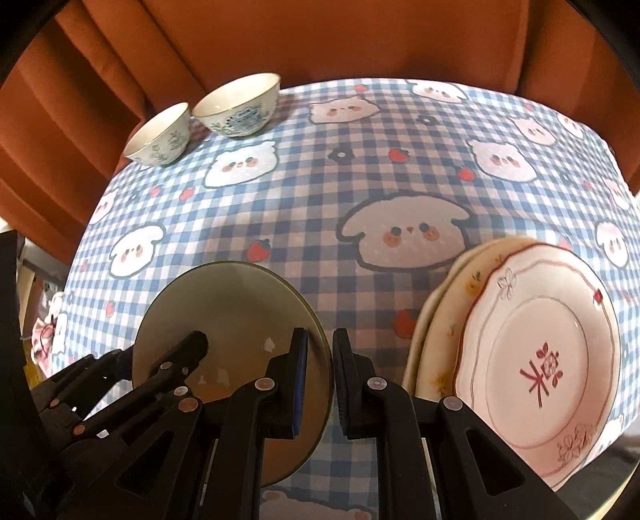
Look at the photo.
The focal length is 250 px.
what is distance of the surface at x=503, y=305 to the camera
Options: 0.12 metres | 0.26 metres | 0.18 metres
0.12 metres

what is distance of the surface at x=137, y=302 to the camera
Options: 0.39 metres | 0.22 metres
0.22 metres

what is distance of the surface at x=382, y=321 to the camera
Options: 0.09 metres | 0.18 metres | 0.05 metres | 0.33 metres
0.18 metres

